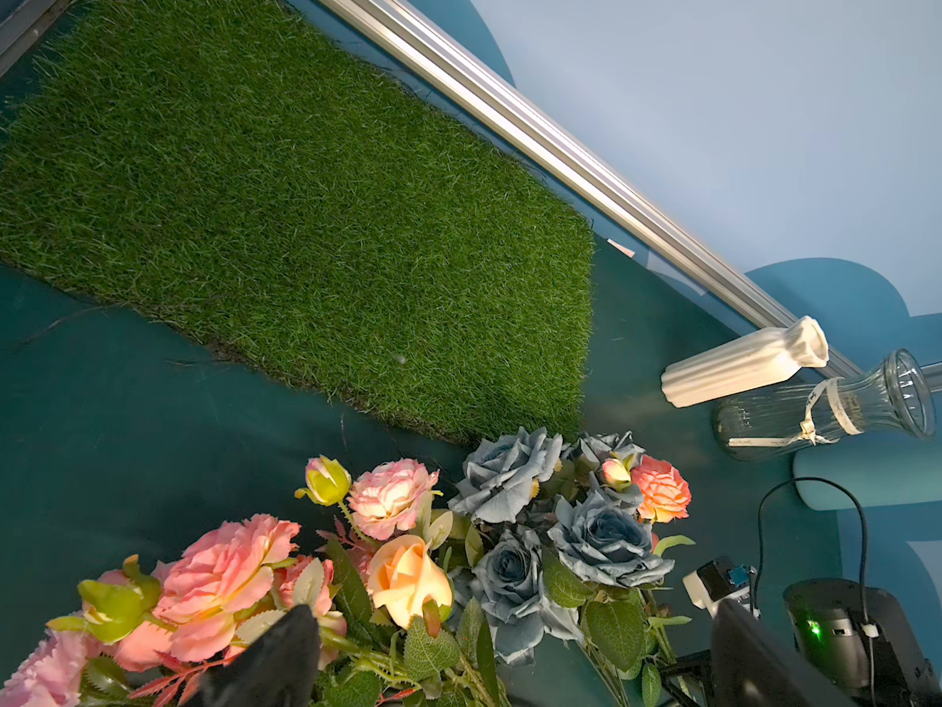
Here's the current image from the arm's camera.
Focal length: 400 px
Operator: State the distance between the gripper fingertips and the white ribbed vase. (in centimetres) Digits only.
Robot: 43.3
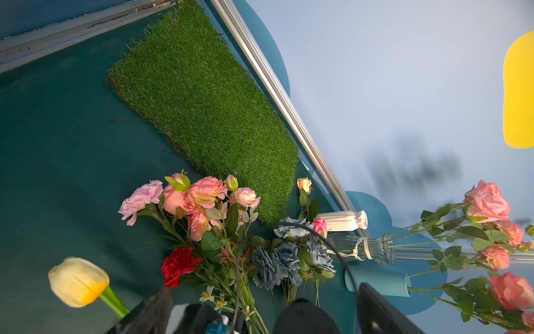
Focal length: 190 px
Operator: State the distance between the gripper fingertips and the red carnation seen at [178, 265]. (in centimetres) Digits only.
Robot: 24.8
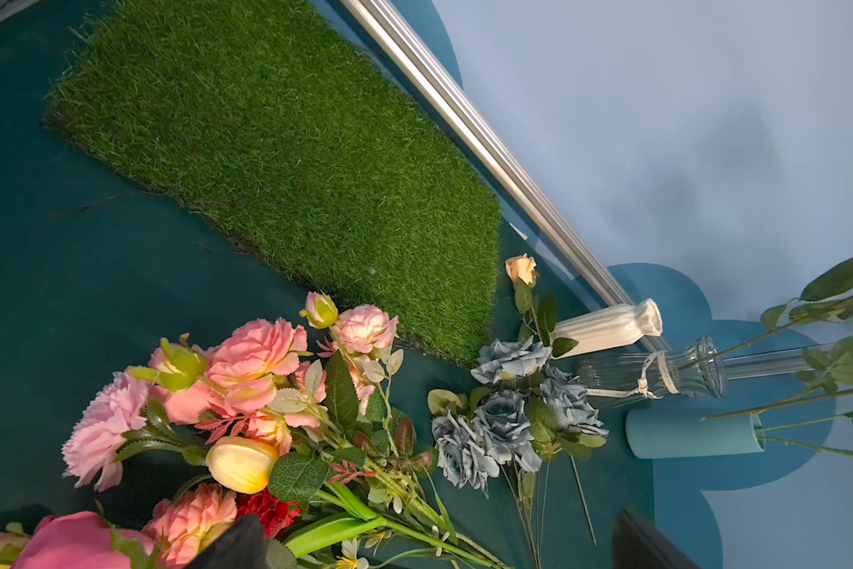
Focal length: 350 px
Operator: State the distance between the gripper fingertips and the large leaf seen at [301, 470]. (in centimetres) Digits only.
Robot: 18.3
